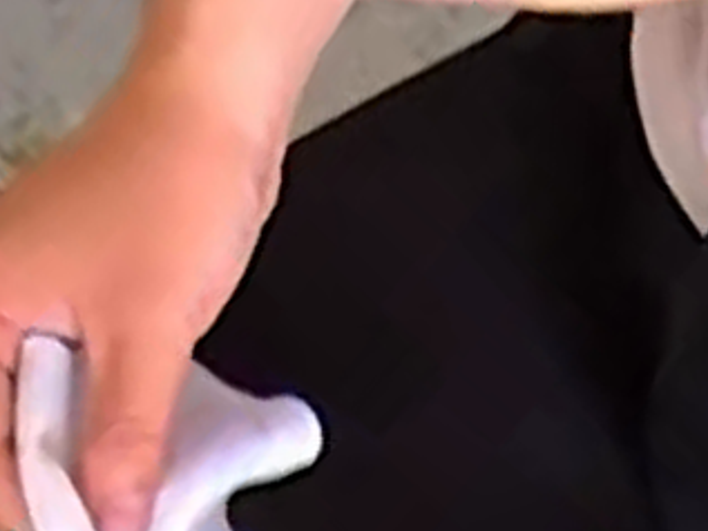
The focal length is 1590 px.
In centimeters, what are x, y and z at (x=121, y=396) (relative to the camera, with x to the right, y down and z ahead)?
(-5.3, 3.0, 37.0)

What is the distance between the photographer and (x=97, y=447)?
36.9 centimetres

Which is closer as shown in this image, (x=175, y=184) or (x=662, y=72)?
(x=175, y=184)

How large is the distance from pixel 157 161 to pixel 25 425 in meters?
0.069

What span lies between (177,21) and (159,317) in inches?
2.98

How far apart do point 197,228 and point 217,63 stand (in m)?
0.042

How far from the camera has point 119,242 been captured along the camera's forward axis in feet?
1.227

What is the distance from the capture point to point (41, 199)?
0.376 meters

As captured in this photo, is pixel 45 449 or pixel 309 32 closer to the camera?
pixel 45 449

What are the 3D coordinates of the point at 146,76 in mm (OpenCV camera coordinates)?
(-51, -46, 392)

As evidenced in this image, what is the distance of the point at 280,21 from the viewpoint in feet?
1.313

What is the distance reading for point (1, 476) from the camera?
1.198 feet

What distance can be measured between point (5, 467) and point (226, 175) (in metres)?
0.086

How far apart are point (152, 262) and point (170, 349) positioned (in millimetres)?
21

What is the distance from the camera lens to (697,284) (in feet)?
1.497

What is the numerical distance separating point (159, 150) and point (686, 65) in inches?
7.05

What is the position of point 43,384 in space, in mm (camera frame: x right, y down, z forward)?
(-72, 28, 373)

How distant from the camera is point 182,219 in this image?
38.0 cm

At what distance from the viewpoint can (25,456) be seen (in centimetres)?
36.5

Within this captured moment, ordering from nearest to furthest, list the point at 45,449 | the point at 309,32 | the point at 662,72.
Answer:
the point at 45,449
the point at 309,32
the point at 662,72

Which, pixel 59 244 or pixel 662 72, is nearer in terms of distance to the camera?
pixel 59 244

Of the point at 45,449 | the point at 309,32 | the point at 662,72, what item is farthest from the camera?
the point at 662,72

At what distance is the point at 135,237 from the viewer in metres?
0.375
